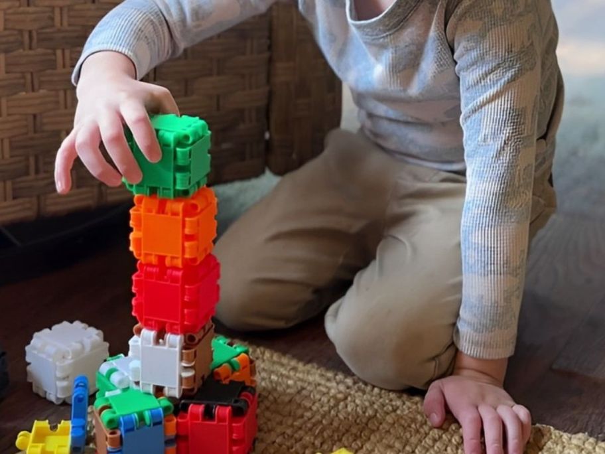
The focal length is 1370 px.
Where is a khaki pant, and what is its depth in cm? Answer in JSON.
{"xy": [358, 249], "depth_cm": 109.4}
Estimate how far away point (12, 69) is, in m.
1.00
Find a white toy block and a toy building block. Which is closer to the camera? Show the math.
White toy block: at (64, 359), depth ≈ 93.0 cm
Toy building block: at (173, 229), depth ≈ 80.9 cm
Depths: 80.9 < 93.0
Closer to the camera: toy building block
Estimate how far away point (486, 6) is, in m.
0.93
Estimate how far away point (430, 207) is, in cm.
104.4
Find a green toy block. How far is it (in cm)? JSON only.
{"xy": [175, 157], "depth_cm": 79.7}
